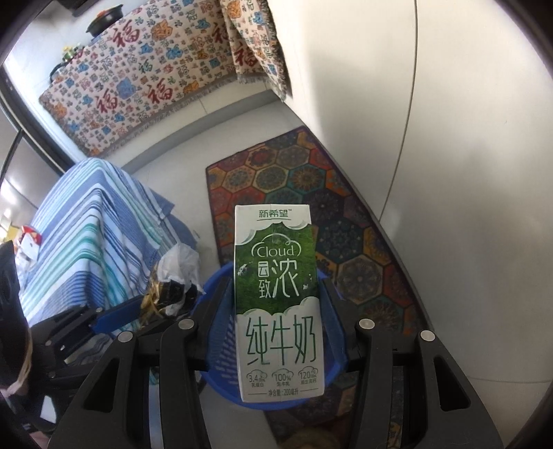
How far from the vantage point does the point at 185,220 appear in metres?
0.774

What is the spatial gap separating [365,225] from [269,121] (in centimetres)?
68.9

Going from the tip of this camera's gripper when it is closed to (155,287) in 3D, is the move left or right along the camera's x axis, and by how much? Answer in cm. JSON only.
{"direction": "left", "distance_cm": 8.7}

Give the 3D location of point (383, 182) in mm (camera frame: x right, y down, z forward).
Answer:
(231, -96, 398)

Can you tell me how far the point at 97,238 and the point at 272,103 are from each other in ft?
3.632

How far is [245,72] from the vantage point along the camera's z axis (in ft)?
2.459

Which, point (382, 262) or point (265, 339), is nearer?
point (265, 339)

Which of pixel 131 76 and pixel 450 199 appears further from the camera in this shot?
pixel 131 76

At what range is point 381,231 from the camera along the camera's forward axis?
570mm

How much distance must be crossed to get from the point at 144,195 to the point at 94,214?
242mm

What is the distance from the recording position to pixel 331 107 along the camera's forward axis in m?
0.456

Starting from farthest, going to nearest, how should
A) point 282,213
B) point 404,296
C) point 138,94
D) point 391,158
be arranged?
point 138,94
point 404,296
point 391,158
point 282,213

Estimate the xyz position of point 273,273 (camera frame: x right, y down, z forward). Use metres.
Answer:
(0.000, 0.025, 0.114)

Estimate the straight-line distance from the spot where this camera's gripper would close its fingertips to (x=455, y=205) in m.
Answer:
0.268

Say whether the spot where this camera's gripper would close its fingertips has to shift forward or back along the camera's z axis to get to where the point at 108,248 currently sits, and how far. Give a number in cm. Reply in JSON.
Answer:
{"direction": "forward", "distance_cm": 10.4}

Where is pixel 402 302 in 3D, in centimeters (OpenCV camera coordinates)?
(35.3, 20.2, 47.6)

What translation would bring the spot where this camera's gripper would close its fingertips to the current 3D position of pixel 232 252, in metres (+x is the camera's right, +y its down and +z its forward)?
(-0.130, 0.041, 0.533)

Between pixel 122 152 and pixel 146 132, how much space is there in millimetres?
188

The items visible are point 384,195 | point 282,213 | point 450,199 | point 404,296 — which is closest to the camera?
point 282,213

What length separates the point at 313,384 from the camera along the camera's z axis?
0.306ft

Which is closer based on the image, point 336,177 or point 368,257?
point 368,257

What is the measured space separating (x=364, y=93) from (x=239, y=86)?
82.6cm

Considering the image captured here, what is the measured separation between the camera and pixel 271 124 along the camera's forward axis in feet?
3.065

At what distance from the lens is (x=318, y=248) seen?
60.7 cm

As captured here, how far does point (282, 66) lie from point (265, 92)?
0.433 m

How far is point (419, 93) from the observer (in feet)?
0.594

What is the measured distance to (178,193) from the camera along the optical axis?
2.818ft
